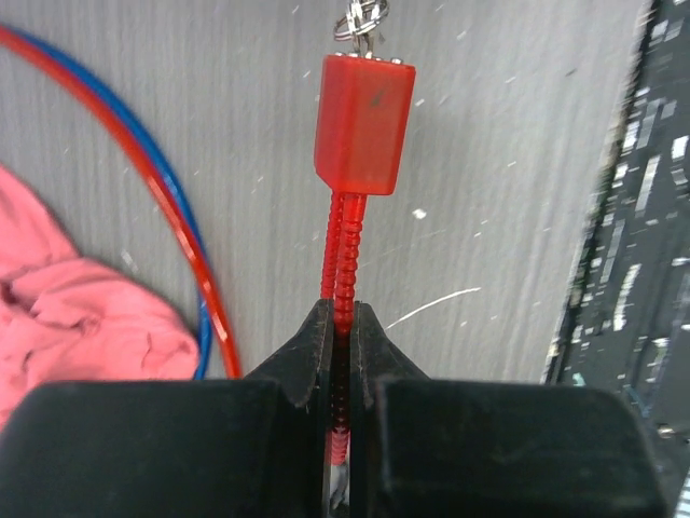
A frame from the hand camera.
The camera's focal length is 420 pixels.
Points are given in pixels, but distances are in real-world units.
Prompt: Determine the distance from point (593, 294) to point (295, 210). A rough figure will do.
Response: 23 cm

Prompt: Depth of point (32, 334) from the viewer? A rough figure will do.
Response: 36 cm

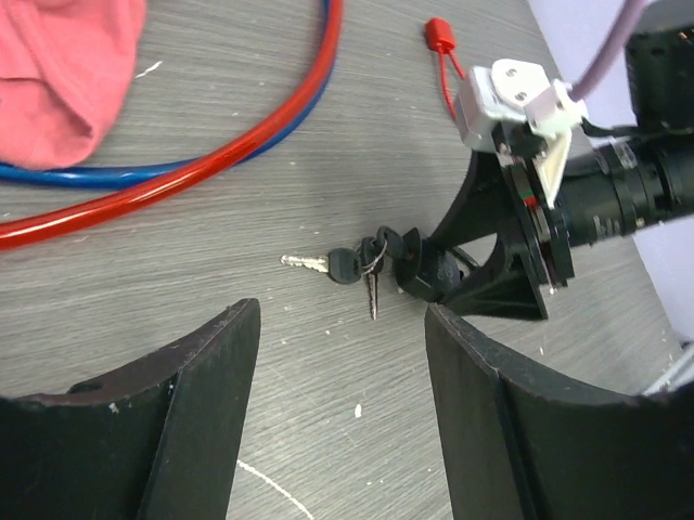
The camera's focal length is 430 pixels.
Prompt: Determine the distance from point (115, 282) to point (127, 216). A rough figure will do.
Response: 4 cm

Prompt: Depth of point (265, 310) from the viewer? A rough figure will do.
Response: 27 cm

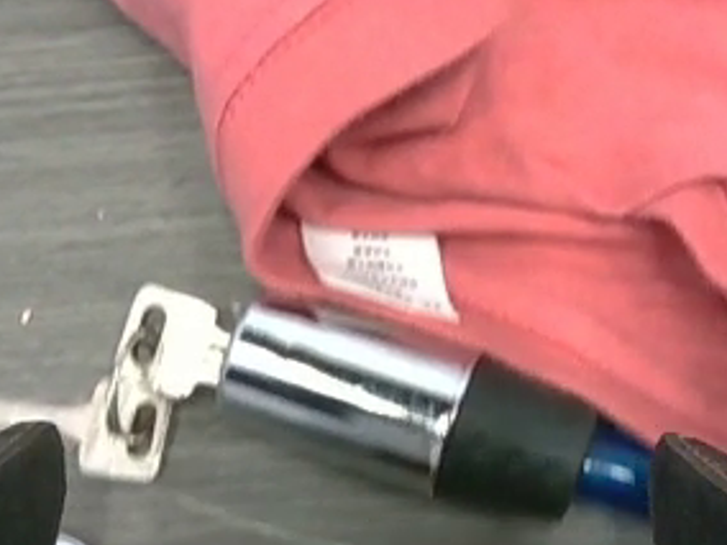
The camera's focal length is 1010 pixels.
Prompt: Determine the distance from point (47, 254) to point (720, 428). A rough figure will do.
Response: 13 cm

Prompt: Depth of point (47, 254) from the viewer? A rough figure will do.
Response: 21 cm

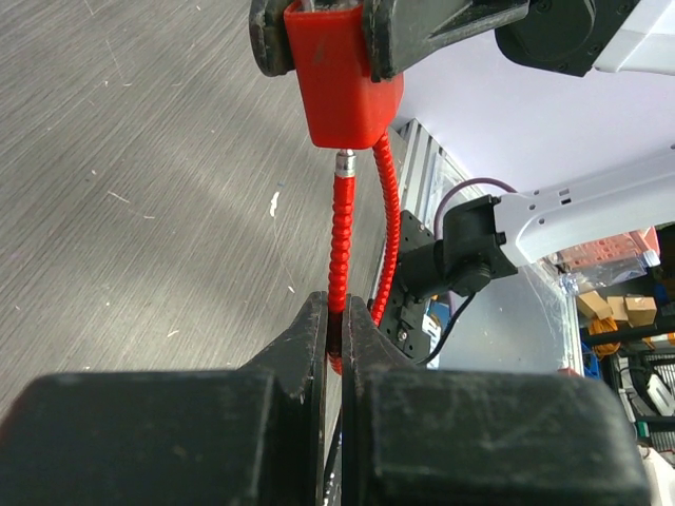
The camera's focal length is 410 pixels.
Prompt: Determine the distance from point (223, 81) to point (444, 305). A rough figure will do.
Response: 40 cm

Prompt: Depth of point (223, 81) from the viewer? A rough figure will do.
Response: 43 cm

